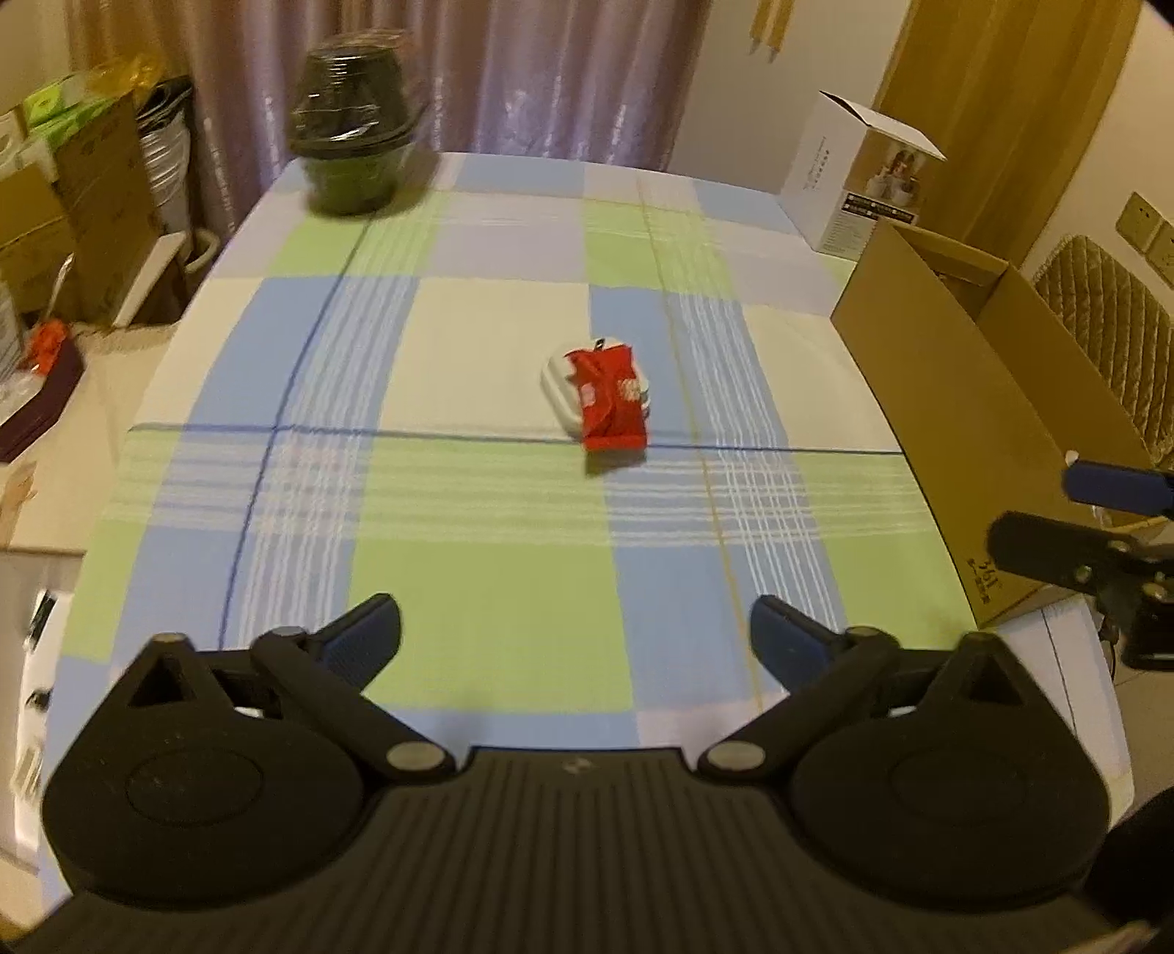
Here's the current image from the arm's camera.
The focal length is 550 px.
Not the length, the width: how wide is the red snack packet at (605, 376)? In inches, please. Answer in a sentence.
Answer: The span of the red snack packet at (605, 376) from edge to edge is 1.5 inches.
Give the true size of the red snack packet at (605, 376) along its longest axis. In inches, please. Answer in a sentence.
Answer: The length of the red snack packet at (605, 376) is about 2.5 inches.
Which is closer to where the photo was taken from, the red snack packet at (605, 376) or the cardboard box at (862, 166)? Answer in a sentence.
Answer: Of the two, the red snack packet at (605, 376) and the cardboard box at (862, 166), the one nearest the camera is the red snack packet.
